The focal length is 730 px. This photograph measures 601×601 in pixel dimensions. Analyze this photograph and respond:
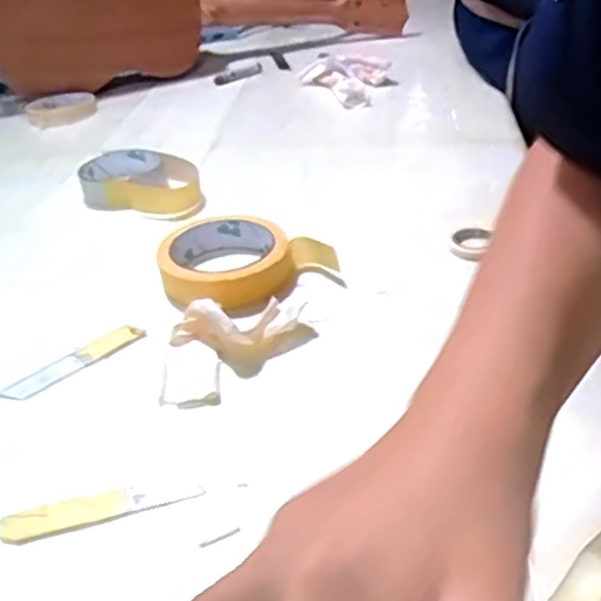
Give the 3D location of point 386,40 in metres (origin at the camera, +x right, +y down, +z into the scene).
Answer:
(0.128, -0.386, 1.090)

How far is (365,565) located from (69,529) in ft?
0.760

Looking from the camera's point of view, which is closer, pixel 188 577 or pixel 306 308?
pixel 188 577

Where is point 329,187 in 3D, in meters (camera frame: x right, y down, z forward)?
(0.027, -0.106, 0.689)

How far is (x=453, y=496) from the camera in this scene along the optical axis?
203 millimetres

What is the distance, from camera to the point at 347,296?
532 millimetres

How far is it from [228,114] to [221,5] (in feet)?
0.684

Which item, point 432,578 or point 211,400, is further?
point 211,400

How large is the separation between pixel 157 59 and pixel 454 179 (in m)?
0.512

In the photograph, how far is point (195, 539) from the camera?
36.3 cm

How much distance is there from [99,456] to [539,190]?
274 millimetres

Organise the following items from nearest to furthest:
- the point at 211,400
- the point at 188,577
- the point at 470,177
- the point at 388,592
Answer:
the point at 388,592 → the point at 188,577 → the point at 211,400 → the point at 470,177

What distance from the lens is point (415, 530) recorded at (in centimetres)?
19.6

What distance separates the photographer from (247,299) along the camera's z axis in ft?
1.774

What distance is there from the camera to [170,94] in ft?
3.147

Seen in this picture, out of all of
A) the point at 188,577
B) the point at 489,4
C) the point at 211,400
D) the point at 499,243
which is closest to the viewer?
the point at 499,243

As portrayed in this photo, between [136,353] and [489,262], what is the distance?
0.272 metres

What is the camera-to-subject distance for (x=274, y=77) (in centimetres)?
97.1

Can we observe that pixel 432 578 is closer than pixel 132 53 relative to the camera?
Yes

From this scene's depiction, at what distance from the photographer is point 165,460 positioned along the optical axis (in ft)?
1.345

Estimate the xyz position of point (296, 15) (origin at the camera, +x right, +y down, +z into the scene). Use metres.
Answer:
(-0.006, -0.411, 1.064)

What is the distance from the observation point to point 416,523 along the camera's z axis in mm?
198

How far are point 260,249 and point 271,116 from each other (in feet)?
1.088
